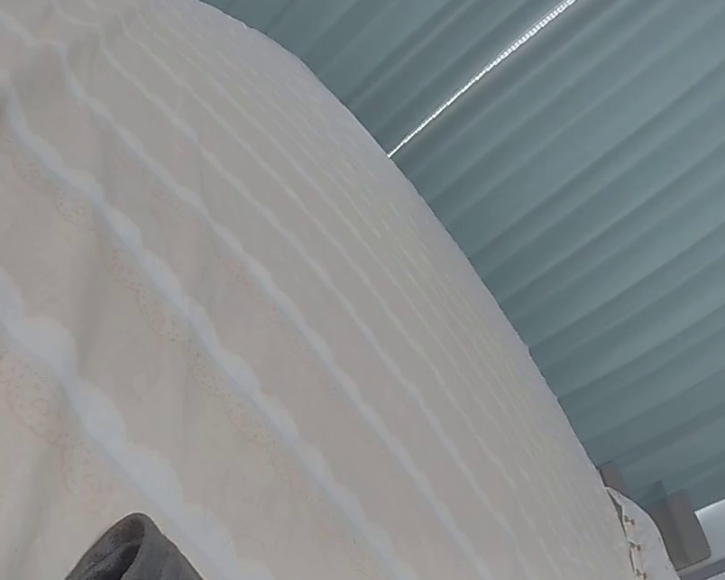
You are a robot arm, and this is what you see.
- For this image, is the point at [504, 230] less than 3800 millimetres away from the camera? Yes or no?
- Yes.
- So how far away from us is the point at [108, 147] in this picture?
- Around 237 millimetres.
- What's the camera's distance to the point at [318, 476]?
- Around 211 millimetres.
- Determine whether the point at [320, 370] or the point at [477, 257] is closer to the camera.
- The point at [320, 370].
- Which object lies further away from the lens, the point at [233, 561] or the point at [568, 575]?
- The point at [568, 575].
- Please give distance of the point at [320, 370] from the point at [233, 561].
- Around 139 millimetres.
